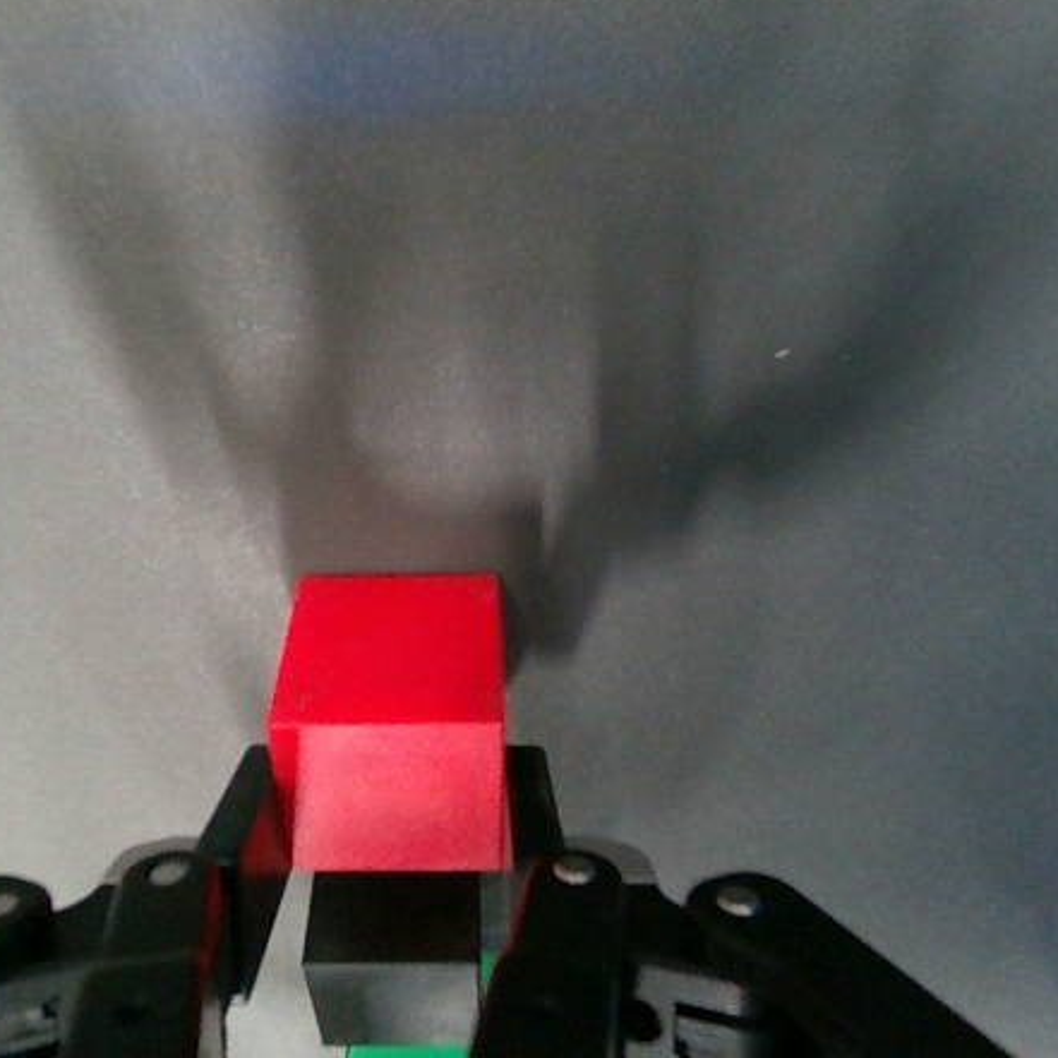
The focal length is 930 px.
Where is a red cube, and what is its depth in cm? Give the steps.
Pixel: (387, 725)
Opposite edges: (384, 577), (391, 870)
Span in the image = sqrt((391 - 384)^2 + (870 - 577)^2) = 293 px
Real span ≈ 4.8 cm
Distance from the camera = focal length * real span / span in the image = 930 * 4.8 / 293 = 15.2 cm
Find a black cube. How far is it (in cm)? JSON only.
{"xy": [401, 963], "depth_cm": 15.1}
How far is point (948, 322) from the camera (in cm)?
13.8
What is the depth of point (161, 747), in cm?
19.4
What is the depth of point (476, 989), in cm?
15.4
